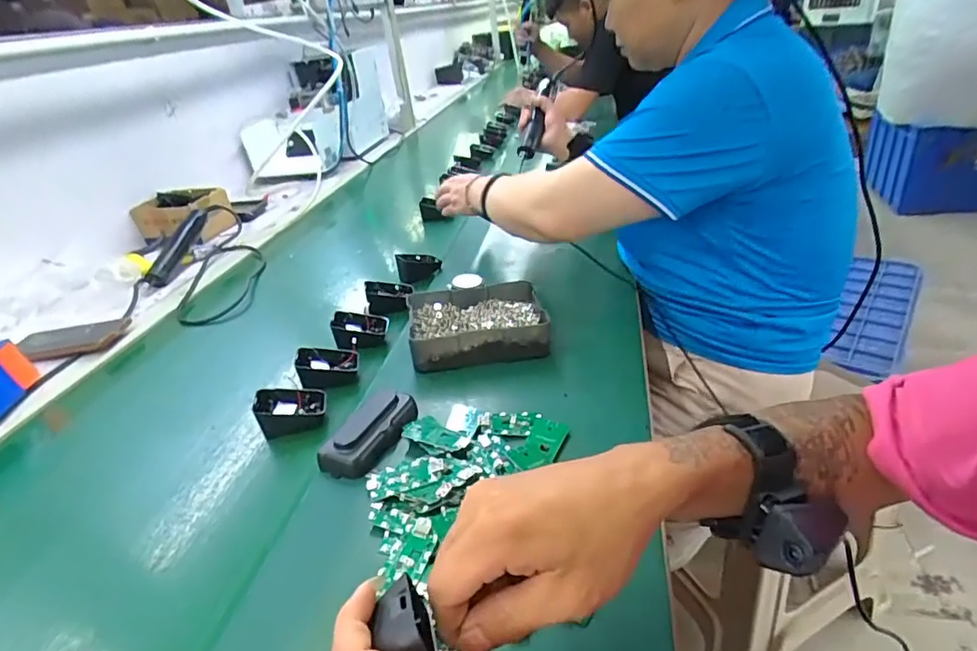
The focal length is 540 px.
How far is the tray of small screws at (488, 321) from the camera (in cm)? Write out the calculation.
Edges: (408, 336), (550, 318)
Actual size ≈ 17.5 cm
Apparent size = √((550 - 408)² + (336 - 318)²) = 143 px
Distance from the camera = focal length × actual size / apparent size = 540 × 17.5 / 143 = 66.1 cm
